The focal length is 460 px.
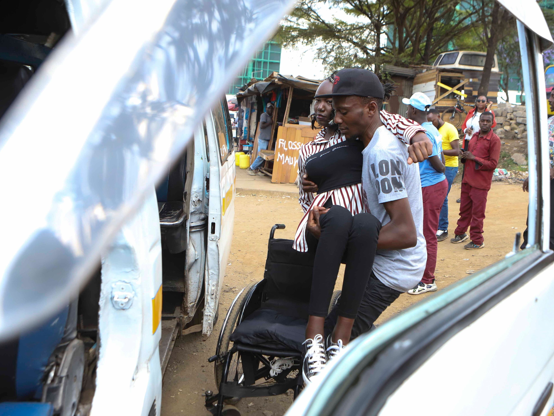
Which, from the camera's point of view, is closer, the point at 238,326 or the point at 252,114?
the point at 238,326

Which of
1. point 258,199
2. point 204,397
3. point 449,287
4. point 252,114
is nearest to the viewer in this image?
point 449,287

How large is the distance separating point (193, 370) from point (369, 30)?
16.9 m

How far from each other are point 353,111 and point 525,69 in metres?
0.68

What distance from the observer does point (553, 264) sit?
5.39 ft

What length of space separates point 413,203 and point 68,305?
1514 mm

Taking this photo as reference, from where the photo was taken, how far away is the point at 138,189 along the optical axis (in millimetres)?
536

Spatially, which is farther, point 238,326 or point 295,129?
point 295,129

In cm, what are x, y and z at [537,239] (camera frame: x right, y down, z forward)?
(92, 11, 163)

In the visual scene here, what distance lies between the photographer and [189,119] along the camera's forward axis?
561 mm

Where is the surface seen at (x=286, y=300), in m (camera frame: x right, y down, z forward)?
(0.05, 0.53, 2.62)

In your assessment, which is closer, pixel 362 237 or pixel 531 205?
pixel 531 205

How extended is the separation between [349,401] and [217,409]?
1654mm

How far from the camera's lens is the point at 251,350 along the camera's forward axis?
2.14 metres

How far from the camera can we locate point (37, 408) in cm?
150

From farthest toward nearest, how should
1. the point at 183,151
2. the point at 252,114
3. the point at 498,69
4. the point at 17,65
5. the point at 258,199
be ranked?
the point at 252,114
the point at 498,69
the point at 258,199
the point at 17,65
the point at 183,151

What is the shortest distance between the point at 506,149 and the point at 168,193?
11.2 metres

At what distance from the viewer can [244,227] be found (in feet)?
23.6

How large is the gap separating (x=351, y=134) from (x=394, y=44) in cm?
1515

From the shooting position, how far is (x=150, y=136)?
1.73 ft

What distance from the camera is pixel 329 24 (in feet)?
56.3

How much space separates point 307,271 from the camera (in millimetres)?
2587

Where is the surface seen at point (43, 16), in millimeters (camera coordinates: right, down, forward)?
(-887, -726, 1755)
